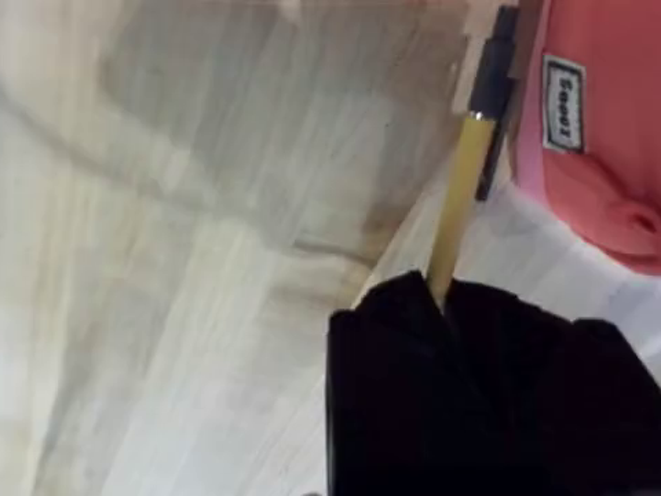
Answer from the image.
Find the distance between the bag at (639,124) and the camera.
approx. 158 mm

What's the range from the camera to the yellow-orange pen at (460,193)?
approx. 187 mm

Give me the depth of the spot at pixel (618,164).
approx. 170 mm

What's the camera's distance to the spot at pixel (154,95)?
approx. 204 mm

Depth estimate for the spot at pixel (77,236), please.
approx. 239 mm

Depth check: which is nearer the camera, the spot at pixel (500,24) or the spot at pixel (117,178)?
the spot at pixel (500,24)

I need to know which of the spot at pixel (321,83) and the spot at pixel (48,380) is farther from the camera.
the spot at pixel (48,380)

